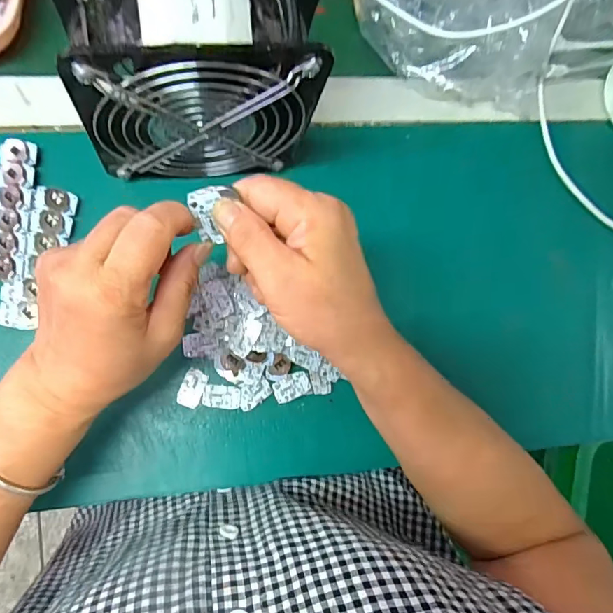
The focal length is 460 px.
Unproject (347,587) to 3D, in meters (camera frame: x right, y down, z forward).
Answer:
(0.021, 0.146, 0.222)

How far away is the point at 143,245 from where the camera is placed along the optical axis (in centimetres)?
22.4

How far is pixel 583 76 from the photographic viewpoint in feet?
1.578

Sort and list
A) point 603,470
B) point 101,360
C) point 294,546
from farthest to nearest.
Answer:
point 603,470 → point 294,546 → point 101,360

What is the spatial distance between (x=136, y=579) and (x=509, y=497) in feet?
0.731

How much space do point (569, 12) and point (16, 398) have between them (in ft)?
1.759

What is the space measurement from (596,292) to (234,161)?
0.342m

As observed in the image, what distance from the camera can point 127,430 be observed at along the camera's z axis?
13.76 inches

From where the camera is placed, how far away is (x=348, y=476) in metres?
0.378

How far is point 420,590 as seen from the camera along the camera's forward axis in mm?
219

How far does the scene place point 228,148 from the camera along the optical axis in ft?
1.173

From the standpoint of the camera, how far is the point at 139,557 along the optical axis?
25.2 cm

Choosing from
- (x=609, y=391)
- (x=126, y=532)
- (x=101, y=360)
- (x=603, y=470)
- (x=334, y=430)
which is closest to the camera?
(x=101, y=360)

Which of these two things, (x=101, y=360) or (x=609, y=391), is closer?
(x=101, y=360)

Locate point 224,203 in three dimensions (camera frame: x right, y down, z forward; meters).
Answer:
(-0.045, -0.052, 0.257)

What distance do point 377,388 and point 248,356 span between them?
0.129 meters

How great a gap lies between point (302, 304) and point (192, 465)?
0.196 meters

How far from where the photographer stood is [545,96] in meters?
0.477

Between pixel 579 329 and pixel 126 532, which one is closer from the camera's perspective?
pixel 126 532

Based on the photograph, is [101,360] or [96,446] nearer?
[101,360]

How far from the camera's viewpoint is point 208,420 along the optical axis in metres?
0.362

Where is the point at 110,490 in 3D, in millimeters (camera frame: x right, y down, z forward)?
(-154, 145, 334)

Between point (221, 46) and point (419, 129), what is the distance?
9.19 inches
